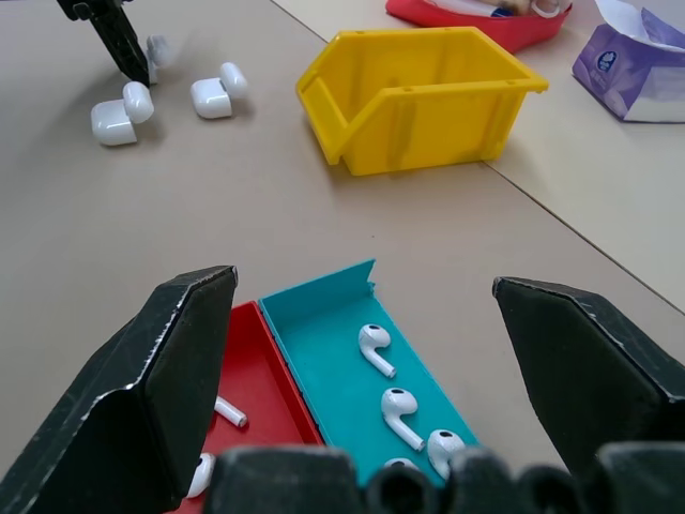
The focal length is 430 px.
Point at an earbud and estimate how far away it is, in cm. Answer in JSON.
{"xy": [375, 336], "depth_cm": 23.0}
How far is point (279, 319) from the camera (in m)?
0.233
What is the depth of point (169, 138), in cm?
36.5
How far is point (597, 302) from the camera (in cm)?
7.3
